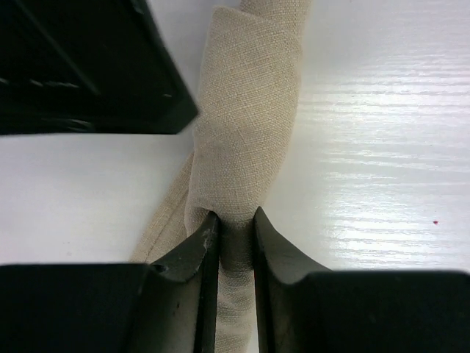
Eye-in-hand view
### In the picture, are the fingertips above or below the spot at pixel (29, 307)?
above

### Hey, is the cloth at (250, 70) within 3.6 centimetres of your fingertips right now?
no

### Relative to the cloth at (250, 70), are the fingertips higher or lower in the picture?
lower

